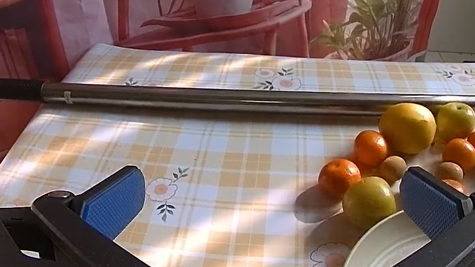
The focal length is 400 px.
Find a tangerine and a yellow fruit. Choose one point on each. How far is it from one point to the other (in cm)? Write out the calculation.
Tangerine: at (339, 173), depth ≈ 35.6 cm
Yellow fruit: at (407, 125), depth ≈ 39.3 cm
Offset in the image plane ≈ 8.7 cm
Depth offset = 39.3 − 35.6 = 3.7 cm
Straight-line distance = √(offset in the image plane² + depth offset²) = √(8.7² + 3.7²) = 9.5 cm
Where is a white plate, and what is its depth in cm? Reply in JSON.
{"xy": [395, 236], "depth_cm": 30.7}
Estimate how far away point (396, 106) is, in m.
0.41
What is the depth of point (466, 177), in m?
0.38
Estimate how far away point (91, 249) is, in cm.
7.1
